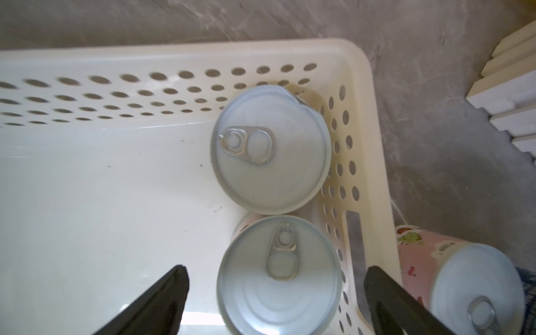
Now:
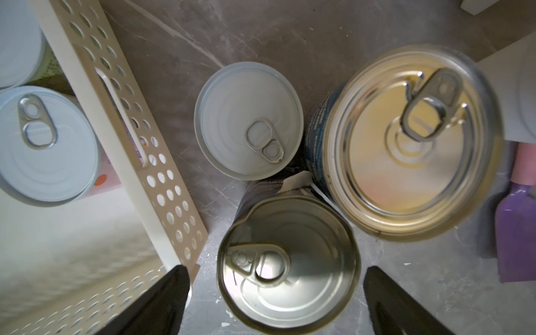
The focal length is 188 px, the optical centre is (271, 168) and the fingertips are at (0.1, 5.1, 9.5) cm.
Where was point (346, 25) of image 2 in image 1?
[493, 193]
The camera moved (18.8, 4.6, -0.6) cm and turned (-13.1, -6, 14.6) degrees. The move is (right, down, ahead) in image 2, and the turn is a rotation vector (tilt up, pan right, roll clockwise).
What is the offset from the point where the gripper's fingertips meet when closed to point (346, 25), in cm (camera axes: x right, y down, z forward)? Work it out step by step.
Match in image 1: (493, 193)
Lens distortion: small
With the camera's turn undone = (493, 193) rotated by (13.1, 6, -14.6) degrees = (549, 80)
Shift in x = 549 - 346 = 203 px
Pixels from centre = 549 - 271 = 278 px
Depth = (focal length * move right - pixels from centre * move ahead) / shift = (188 * 18.8 - 278 * (-0.6)) / 203 = (3534.4 - (-166.8)) / 203 = 3701.2 / 203 = 18.2 cm
Right of the camera: about 7.3 cm
Down from the camera: about -12.9 cm
From the fingertips = (right, down, depth) - fingertips = (7.3, -12.9, 18.2) - (0.1, 5.1, 9.5) = (7.2, -18.0, 8.7) cm
Between the fingers? no
